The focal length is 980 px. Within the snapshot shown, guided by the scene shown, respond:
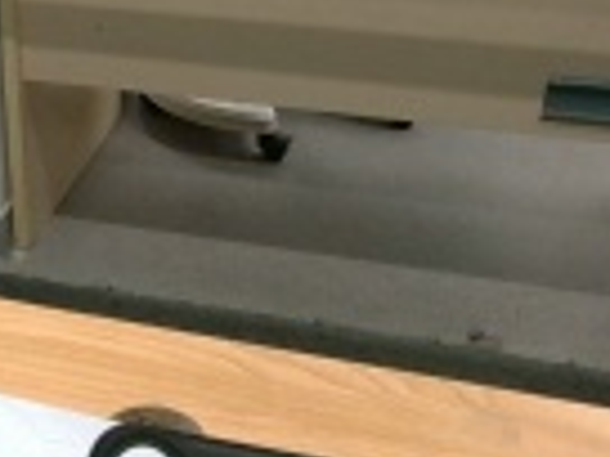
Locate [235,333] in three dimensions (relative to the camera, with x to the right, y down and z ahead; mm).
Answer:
(-114, 161, 1540)

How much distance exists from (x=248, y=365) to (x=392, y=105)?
1.019 metres

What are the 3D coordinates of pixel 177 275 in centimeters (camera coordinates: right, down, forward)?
(-22.2, 8.0, 167.1)

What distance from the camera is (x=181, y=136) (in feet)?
6.968

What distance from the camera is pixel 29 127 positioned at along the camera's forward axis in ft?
5.234

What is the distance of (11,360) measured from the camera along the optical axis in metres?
0.483

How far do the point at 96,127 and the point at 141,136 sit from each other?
0.146m

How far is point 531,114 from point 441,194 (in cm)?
55.5

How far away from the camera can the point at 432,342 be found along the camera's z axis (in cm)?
158.9

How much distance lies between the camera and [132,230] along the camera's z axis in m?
1.778

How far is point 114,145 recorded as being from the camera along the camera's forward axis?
206.8 centimetres

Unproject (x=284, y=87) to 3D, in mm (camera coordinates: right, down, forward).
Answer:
(-35, -213, 1480)

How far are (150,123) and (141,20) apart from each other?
0.729m

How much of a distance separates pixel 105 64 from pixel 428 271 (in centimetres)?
65.9

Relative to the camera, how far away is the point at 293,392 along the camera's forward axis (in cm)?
48.7

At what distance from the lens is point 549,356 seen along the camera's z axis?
1594 mm

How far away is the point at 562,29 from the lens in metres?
1.379

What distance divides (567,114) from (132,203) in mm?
811
